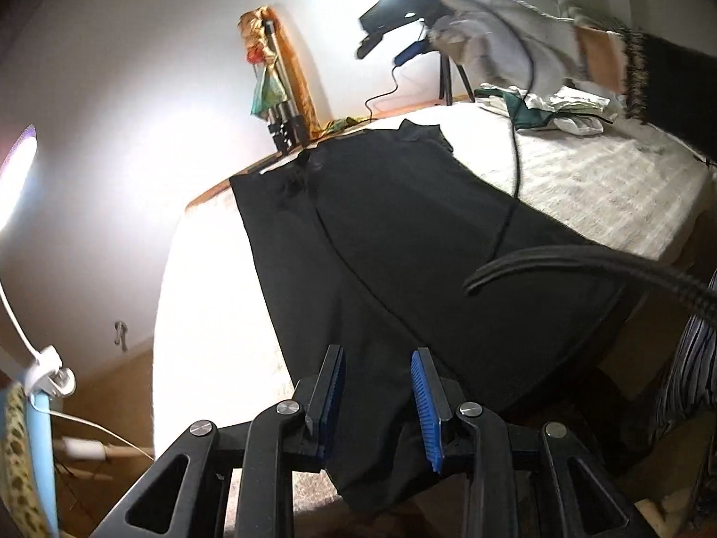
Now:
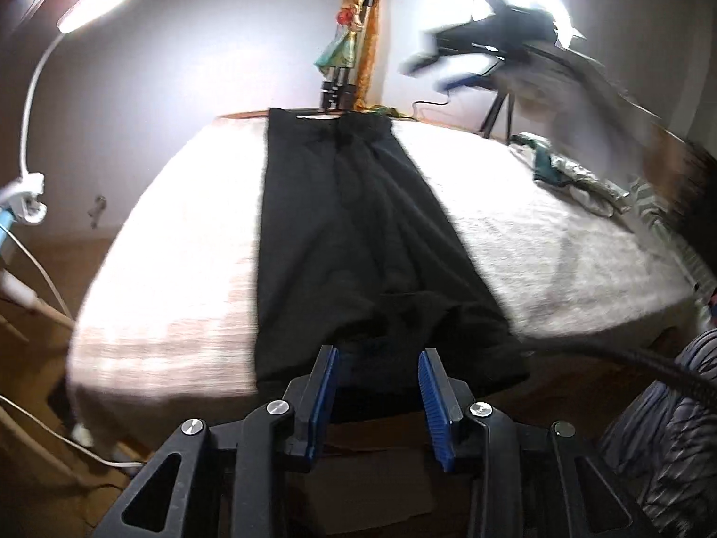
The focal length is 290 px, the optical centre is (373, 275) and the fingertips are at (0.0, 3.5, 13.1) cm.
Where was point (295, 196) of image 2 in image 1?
[292, 262]
